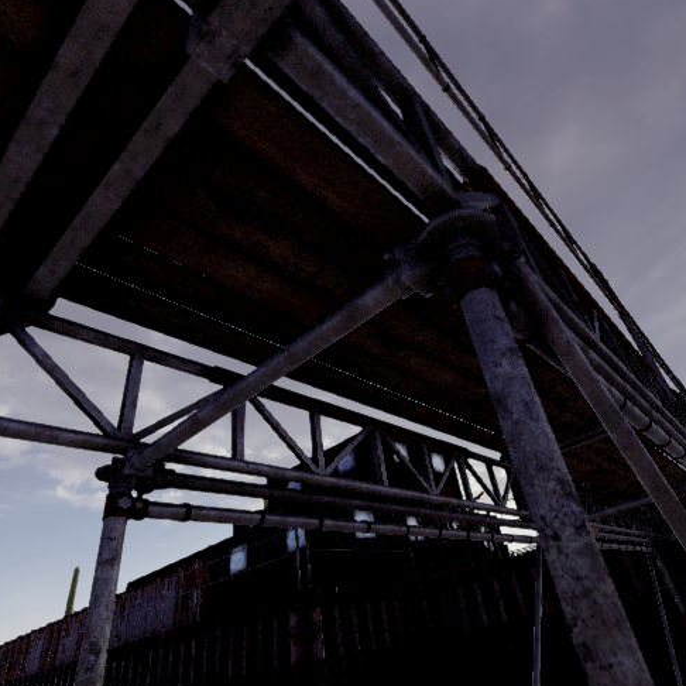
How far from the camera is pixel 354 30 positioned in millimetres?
1015

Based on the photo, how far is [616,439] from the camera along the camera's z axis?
996 mm

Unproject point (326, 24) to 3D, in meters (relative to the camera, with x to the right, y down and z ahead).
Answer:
(-0.03, -0.63, 0.88)

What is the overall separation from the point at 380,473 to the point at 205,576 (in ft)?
51.7

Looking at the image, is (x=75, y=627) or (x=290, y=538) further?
(x=75, y=627)

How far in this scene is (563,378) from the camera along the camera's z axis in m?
2.84

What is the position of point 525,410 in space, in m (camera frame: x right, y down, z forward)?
(0.29, 0.10, 0.68)

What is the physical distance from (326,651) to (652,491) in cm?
1002

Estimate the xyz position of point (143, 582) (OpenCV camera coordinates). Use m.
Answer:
(-7.71, 9.38, 18.71)

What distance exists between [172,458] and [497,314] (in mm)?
1480

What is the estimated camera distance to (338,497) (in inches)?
95.6

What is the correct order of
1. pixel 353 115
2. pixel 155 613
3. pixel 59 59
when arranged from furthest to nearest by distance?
pixel 155 613
pixel 59 59
pixel 353 115

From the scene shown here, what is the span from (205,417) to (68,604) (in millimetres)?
53769

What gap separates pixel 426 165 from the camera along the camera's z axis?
853 millimetres

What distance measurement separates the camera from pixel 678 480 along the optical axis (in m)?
6.18

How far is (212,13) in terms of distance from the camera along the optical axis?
58 cm

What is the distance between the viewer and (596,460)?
4.61m

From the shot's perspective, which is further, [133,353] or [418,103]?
[133,353]

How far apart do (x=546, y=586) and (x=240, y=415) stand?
10.3 meters

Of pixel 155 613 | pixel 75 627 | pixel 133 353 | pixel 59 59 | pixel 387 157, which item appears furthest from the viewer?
pixel 75 627

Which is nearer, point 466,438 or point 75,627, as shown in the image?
point 466,438

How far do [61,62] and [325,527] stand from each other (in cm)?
205

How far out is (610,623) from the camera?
0.52m
